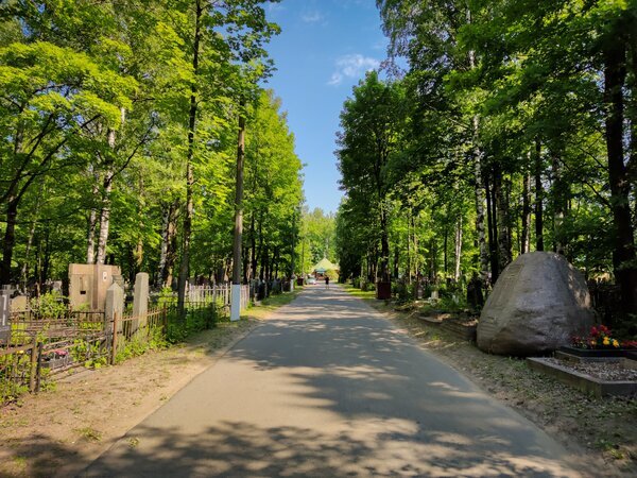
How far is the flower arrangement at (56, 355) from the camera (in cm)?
703.9
